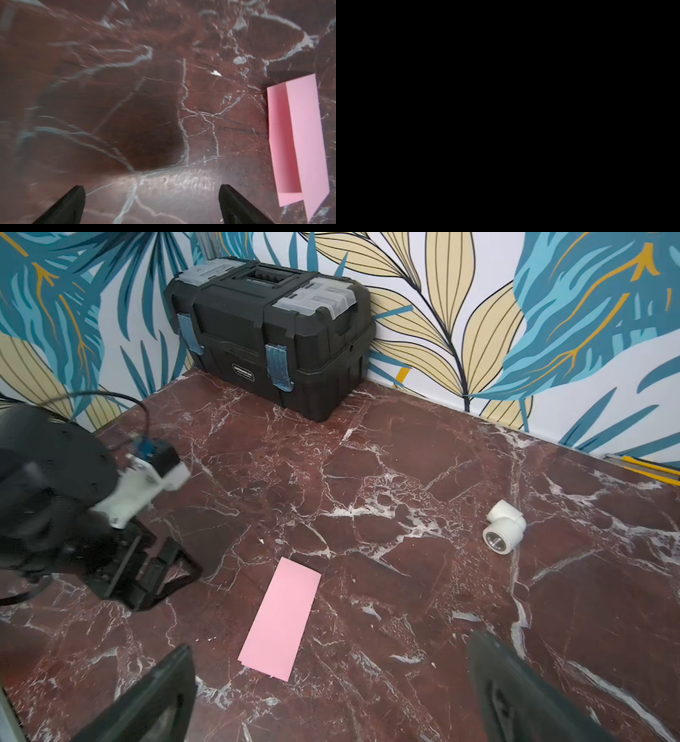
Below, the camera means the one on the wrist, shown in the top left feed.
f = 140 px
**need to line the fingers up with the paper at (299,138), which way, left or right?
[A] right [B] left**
A

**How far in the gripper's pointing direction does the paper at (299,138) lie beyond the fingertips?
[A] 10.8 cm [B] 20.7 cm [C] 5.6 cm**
C

